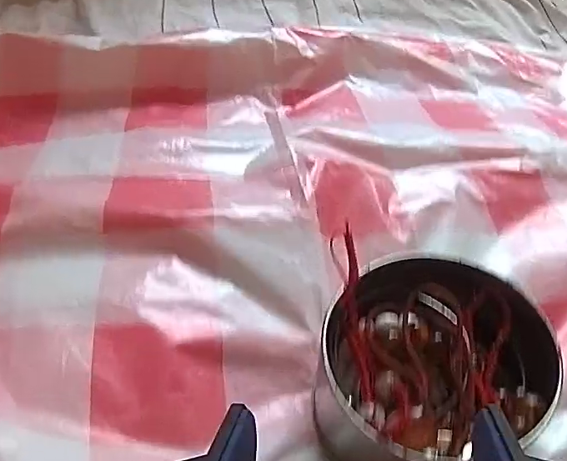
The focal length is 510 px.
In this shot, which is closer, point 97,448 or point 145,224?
point 97,448

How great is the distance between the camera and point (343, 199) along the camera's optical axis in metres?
0.290

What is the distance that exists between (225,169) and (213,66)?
0.380 ft

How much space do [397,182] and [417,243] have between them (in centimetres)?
5.0

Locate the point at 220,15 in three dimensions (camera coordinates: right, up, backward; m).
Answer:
(-0.072, 0.229, -0.513)

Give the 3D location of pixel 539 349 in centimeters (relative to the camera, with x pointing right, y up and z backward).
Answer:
(10.6, -4.9, -19.1)

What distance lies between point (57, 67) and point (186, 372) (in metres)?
0.268

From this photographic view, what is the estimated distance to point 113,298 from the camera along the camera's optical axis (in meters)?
0.223

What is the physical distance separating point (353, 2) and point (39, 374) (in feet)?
1.683

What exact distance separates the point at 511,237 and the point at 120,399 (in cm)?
23.1

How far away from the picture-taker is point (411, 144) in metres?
0.335

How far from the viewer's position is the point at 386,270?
0.704ft

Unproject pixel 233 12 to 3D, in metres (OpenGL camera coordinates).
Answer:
(-0.060, 0.235, -0.519)

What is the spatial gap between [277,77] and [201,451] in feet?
0.957

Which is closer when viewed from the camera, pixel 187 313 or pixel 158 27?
pixel 187 313

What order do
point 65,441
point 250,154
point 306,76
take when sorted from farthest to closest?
point 306,76, point 250,154, point 65,441

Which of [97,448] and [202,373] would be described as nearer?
[97,448]

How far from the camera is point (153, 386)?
0.196 m

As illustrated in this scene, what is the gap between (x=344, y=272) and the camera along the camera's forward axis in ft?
0.834

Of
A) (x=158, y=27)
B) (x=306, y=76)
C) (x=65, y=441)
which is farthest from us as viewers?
(x=158, y=27)

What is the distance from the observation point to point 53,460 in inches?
6.14

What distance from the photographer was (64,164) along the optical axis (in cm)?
29.7

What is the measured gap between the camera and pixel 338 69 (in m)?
0.405
